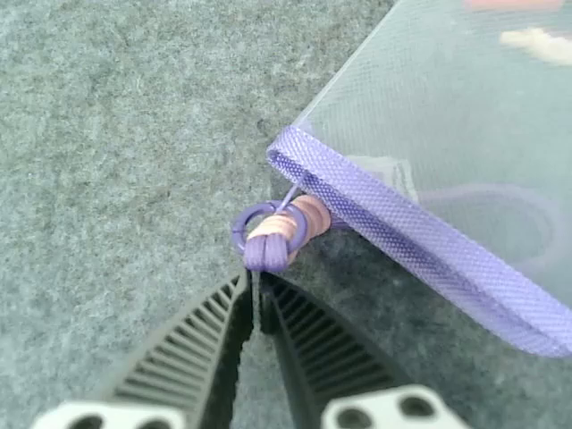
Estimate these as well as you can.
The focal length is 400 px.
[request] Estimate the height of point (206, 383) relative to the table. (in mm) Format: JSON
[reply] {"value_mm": 67}
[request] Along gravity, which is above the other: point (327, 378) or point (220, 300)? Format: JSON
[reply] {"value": "point (327, 378)"}
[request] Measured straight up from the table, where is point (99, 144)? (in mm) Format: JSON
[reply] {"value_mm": 0}
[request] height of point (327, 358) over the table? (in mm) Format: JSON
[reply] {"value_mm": 59}
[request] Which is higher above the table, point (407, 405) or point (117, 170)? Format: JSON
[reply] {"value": "point (407, 405)"}
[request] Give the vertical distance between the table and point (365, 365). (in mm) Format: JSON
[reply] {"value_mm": 60}
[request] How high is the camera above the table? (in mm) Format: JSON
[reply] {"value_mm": 155}
